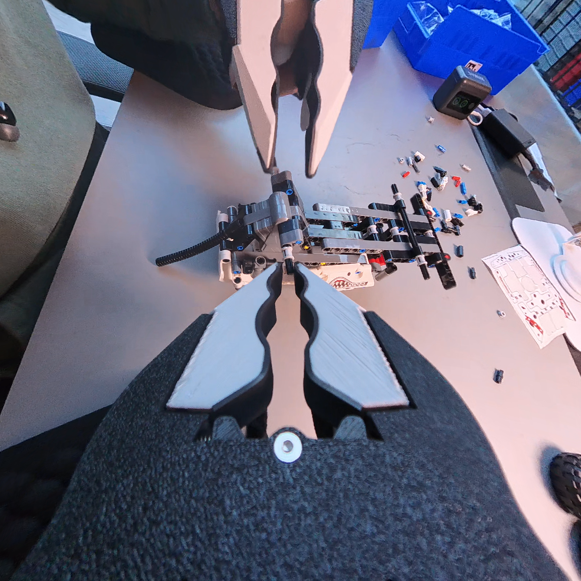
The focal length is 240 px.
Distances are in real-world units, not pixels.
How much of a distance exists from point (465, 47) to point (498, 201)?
343 millimetres

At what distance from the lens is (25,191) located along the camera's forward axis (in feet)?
0.533

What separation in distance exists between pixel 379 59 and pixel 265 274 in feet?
2.007

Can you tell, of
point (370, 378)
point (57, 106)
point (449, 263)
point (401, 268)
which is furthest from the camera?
point (449, 263)

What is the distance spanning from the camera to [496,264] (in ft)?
1.138

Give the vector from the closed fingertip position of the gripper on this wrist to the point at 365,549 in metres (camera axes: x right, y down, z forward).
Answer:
(0.012, 0.056, -0.113)

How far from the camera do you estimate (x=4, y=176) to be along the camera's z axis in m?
0.151

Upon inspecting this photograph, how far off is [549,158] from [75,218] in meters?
3.732

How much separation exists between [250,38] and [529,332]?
42.8cm

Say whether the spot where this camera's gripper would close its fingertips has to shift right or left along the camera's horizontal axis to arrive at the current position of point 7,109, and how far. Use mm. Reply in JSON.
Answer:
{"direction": "left", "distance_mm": 173}

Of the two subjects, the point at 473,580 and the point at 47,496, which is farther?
the point at 47,496

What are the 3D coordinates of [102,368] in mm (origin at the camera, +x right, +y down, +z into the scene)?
(-131, 54, 170)

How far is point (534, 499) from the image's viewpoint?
23.1 cm

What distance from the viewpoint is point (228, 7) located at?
0.431 ft

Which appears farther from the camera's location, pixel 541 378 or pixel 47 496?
pixel 541 378

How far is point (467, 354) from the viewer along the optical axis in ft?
0.899

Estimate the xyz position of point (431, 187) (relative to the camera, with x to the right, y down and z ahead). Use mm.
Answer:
(219, -159, 377)

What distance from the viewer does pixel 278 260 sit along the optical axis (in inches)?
7.29

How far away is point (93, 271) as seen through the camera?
0.625 ft

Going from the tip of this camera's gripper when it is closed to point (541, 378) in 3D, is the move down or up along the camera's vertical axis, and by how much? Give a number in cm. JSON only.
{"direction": "down", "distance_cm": 12.0}

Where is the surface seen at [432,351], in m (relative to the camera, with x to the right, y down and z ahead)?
(0.153, 0.065, 0.262)

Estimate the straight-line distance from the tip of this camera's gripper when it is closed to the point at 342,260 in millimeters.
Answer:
58

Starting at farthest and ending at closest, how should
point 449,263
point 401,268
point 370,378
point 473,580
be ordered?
point 449,263, point 401,268, point 370,378, point 473,580

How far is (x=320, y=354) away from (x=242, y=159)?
27.4 centimetres

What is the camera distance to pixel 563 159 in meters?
2.511

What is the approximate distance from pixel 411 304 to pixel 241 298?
0.235 m

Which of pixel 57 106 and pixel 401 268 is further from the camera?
pixel 401 268
